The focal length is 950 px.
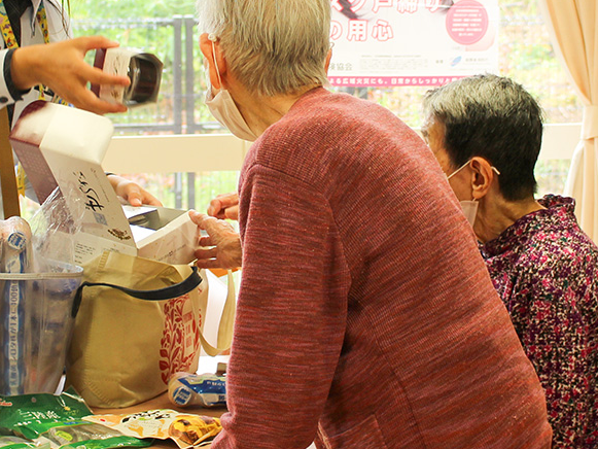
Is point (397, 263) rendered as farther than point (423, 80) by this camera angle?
No

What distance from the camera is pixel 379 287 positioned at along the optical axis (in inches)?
43.7

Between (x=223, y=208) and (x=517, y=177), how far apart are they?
19.8 inches

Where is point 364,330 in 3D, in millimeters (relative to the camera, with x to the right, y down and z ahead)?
(76, 122, 1123)

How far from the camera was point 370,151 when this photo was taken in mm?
1092

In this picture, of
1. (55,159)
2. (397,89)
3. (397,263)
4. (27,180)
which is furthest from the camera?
(397,89)

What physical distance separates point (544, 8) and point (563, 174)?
63 cm

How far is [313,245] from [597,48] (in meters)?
2.26

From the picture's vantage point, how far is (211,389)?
4.79 feet

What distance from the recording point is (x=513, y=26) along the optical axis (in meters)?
3.24

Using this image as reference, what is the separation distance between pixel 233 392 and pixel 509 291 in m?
0.57

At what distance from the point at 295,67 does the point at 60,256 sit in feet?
1.67

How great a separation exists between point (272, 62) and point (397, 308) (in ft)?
1.11

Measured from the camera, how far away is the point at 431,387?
1.12 metres

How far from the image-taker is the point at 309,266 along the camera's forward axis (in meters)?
1.07

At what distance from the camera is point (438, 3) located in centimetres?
317

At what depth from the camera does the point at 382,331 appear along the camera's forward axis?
112cm

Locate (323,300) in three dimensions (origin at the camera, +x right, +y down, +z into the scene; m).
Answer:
(0.03, 0.08, 1.08)

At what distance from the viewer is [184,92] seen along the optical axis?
3.07 m

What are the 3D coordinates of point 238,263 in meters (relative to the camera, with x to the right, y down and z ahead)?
(-0.10, 0.06, 1.57)

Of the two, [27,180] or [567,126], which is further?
[567,126]

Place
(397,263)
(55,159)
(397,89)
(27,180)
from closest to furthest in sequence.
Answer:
(397,263)
(55,159)
(27,180)
(397,89)
